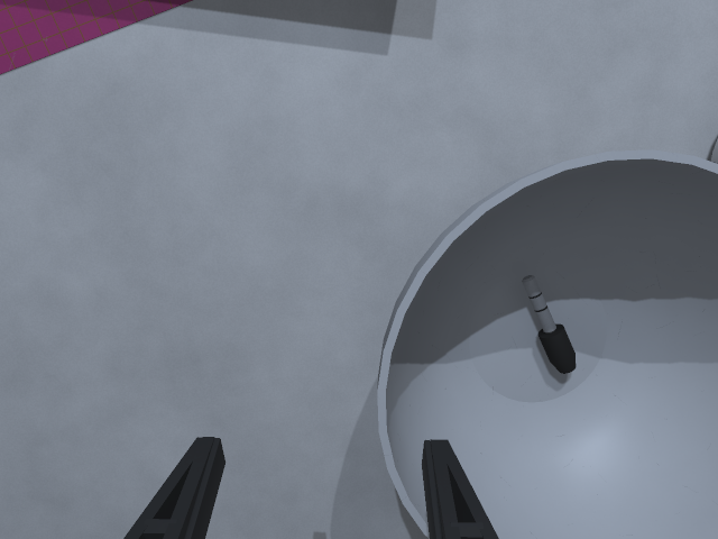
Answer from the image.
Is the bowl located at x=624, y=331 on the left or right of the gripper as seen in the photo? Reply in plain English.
Right, I think.
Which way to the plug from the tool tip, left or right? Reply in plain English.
I'd say right.
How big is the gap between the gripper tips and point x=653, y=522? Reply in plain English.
It measures 7.1 inches.
